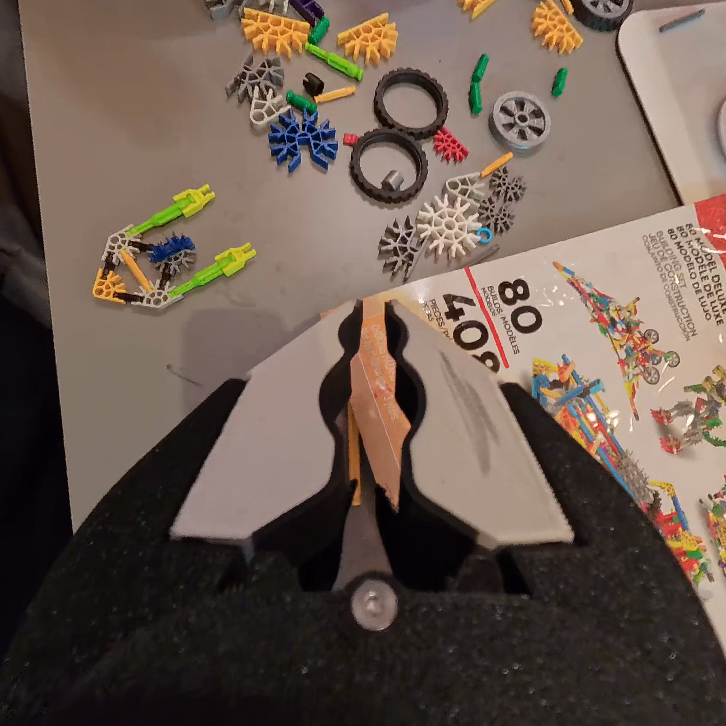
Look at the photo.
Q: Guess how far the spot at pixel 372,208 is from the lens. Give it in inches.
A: About 8.9 in.
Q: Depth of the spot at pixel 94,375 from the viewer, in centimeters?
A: Estimated at 19.7 cm.
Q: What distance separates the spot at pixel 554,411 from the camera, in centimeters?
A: The depth is 21.4 cm.
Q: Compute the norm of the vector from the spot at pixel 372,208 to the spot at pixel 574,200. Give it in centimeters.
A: I'd say 12.8 cm.
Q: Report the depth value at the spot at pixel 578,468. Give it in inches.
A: Roughly 2.9 in from the viewpoint.
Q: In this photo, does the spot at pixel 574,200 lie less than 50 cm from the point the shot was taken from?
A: Yep.
